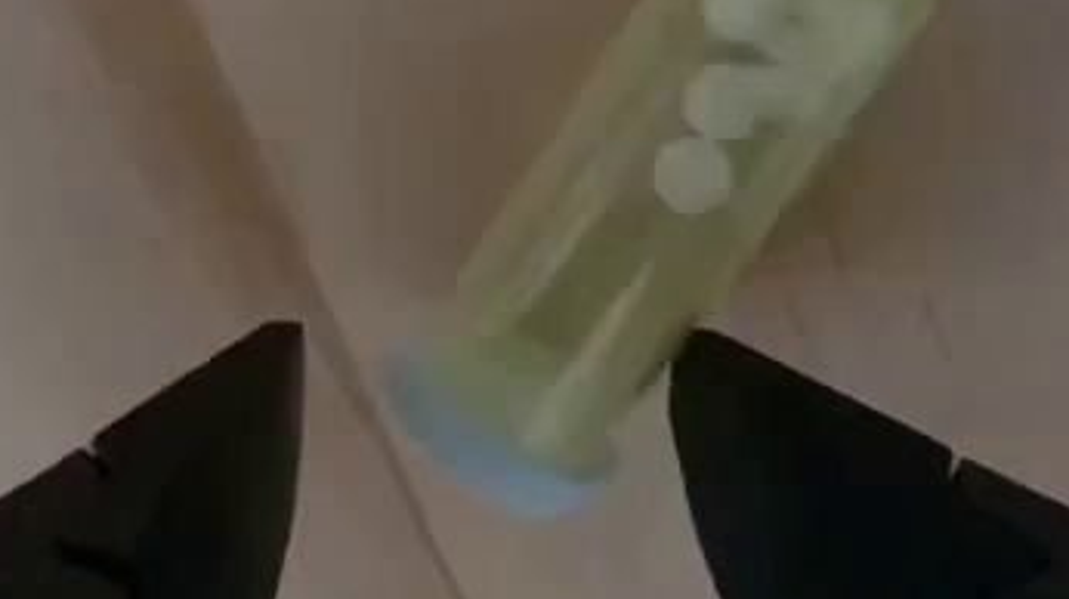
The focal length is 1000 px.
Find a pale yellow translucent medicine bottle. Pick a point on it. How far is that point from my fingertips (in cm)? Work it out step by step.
Where the fingertips would meet: at (508, 385), depth: about 11.0 cm
Pale yellow translucent medicine bottle: at (773, 20), depth: about 10.4 cm
Ahead = object depth - fingertip depth = 10.4 - 11.0 = -0.6 cm
Right of the fingertips: about 2.7 cm
Down from the fingertips: about -3.9 cm
Distance = sqrt(ahead^2 + right^2 + down^2) = sqrt((-0.6)^2 + 2.7^2 + (-3.9)^2) = 4.8 cm
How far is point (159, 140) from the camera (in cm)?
12.5
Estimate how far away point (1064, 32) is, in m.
0.108
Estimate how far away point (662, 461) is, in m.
0.136
